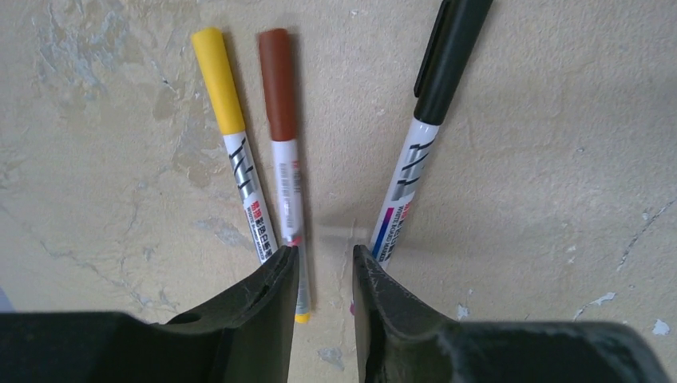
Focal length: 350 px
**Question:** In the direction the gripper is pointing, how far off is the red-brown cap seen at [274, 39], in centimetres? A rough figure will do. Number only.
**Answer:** 5

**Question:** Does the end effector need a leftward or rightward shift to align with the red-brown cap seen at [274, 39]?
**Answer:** left

